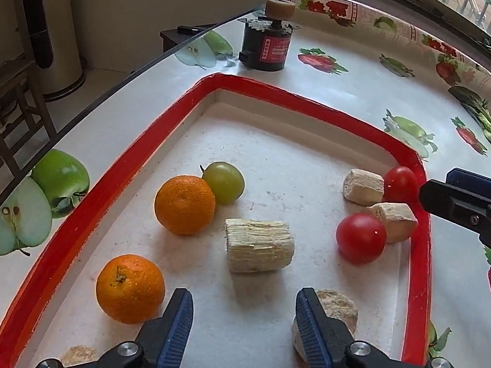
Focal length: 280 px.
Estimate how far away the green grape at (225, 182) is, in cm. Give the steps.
True size: about 2.8 cm
Edges: (213, 162), (236, 199)
Size in pixels = sqrt((236 - 213)^2 + (199 - 162)^2) = 44 px
Distance from the camera = focal length * true size / size in pixels = 280 * 2.8 / 44 = 17.8 cm
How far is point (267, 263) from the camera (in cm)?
14.9
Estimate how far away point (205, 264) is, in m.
0.162
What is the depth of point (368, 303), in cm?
16.1
